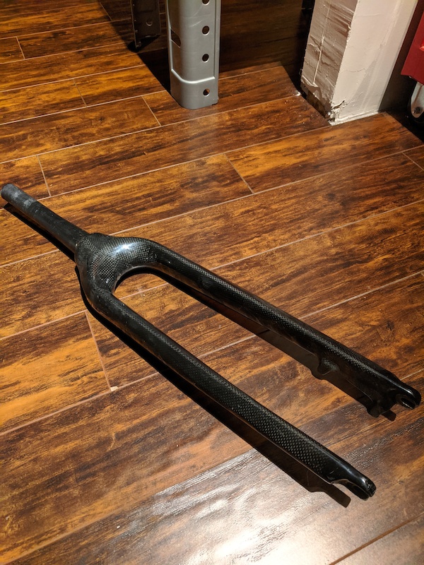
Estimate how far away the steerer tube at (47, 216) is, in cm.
66.7
